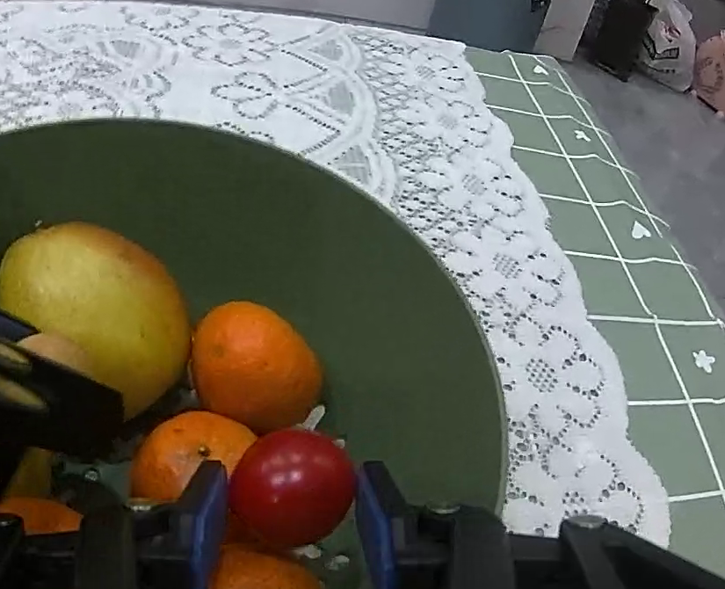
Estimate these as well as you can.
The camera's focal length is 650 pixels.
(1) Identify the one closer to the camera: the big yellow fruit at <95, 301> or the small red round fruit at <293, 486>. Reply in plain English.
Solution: The small red round fruit is nearer the lens.
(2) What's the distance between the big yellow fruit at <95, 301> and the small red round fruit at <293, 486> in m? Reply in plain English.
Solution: 0.088 m or so.
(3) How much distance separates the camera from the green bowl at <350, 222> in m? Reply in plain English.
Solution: Close to 0.205 m.
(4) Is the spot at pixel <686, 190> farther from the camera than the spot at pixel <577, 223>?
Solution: Yes
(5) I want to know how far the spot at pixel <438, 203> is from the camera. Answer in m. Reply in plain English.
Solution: Depth: 0.351 m.
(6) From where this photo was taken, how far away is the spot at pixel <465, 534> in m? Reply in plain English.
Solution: The spot at pixel <465, 534> sits about 0.093 m away.
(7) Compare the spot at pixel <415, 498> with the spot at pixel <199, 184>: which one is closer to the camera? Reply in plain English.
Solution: The spot at pixel <415, 498>.
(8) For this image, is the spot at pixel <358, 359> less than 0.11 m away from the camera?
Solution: No
